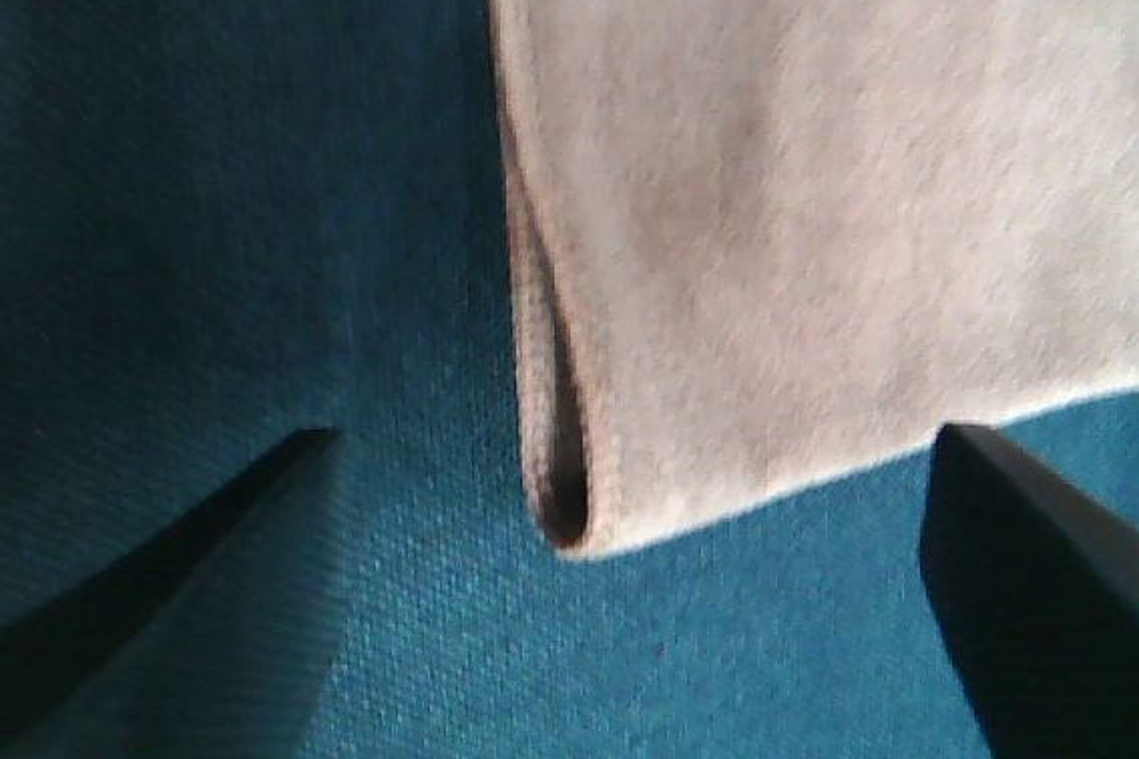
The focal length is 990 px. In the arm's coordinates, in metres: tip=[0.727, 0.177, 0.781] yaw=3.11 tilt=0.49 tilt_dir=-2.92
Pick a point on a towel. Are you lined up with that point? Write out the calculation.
Towel: at (894, 95)
Where the gripper would land: (514, 379)
Error right in the picture ≈ 0.074 m
Error up in the picture ≈ 0.042 m
Picture right, in the arm's axes = (cos(yaw), sin(yaw)) = (cos(3.11), sin(3.11)) = (-1.000, 0.032)
Picture up, in the arm's axes = (-sin(yaw), cos(yaw)) = (-0.032, -1.000)
Move = error right * picture right + error up * picture up = 0.074 * (-1.000, 0.032) + 0.042 * (-0.032, -1.000) = (-0.075, -0.040) m
Goal = tip + move = (0.727, 0.177) + (-0.075, -0.040) = (0.652, 0.137) m
Length of the move = sqrt((-0.075)^2 + (-0.040)^2) = 0.085 m
Lined up (within 0.02 m)? 0.085 >= 0.02, so no
